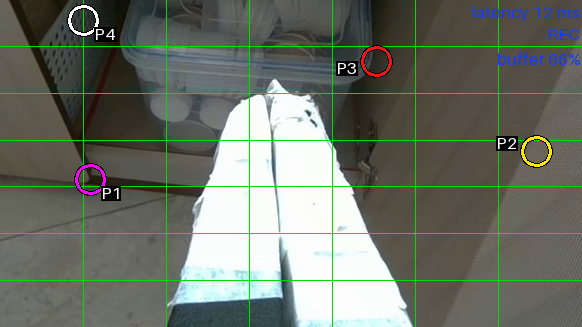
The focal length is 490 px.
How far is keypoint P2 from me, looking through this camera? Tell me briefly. Around 319 millimetres.
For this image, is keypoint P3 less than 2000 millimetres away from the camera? Yes
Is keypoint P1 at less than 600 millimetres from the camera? No
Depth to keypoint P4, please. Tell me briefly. Keypoint P4 sits about 685 millimetres away.
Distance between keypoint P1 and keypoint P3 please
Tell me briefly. Around 503 millimetres.
